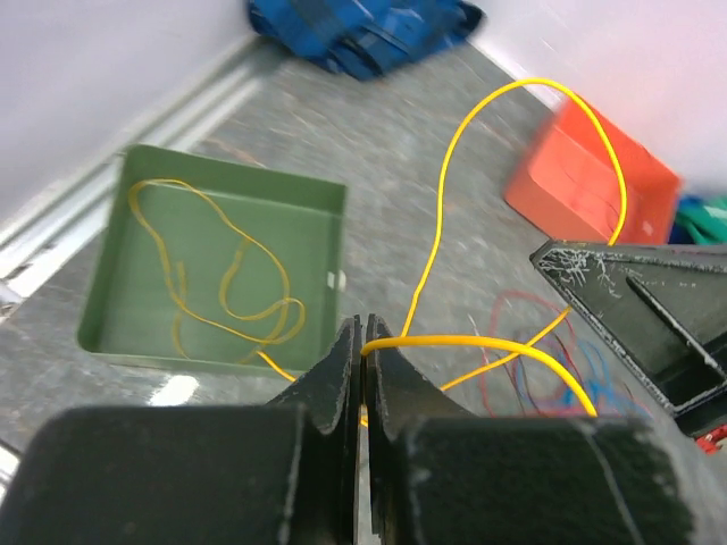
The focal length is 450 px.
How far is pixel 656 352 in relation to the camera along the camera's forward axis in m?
0.180

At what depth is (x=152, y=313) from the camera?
393 millimetres

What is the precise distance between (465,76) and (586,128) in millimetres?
188

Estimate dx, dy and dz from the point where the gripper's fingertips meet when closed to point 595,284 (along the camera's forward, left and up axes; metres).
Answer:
(0.031, -0.094, 0.014)

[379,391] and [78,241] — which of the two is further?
[78,241]

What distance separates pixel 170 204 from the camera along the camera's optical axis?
429mm

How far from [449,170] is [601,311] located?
0.404 m

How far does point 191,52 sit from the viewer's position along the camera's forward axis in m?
0.494

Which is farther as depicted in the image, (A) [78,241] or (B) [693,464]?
(B) [693,464]

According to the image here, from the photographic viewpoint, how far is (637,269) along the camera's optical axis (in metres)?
0.174

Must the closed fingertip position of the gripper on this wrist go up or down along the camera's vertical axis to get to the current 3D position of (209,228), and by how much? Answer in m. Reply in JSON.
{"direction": "up", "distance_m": 0.063}

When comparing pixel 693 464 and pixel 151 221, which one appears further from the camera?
pixel 693 464

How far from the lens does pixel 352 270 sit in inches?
18.60

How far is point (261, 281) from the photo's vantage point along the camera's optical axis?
434 millimetres

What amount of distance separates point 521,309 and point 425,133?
250 mm

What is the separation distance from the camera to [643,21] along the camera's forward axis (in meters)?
0.545

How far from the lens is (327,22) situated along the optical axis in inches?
19.52

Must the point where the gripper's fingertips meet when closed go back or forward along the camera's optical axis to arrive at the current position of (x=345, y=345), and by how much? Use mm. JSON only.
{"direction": "back", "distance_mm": 34}

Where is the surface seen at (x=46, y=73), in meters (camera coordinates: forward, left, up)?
(0.350, 0.258, 0.160)

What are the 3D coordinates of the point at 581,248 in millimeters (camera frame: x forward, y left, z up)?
(180, -86, 11)

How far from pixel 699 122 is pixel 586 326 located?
0.327 m

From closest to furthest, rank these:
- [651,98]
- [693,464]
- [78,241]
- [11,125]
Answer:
[11,125], [78,241], [693,464], [651,98]

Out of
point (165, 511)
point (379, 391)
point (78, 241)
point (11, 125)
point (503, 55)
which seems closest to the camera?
point (165, 511)

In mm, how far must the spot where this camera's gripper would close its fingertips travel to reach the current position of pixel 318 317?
296

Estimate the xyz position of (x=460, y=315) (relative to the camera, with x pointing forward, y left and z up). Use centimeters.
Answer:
(49.7, -10.1, -4.6)

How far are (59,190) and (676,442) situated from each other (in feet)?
2.460

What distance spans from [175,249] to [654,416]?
582 millimetres
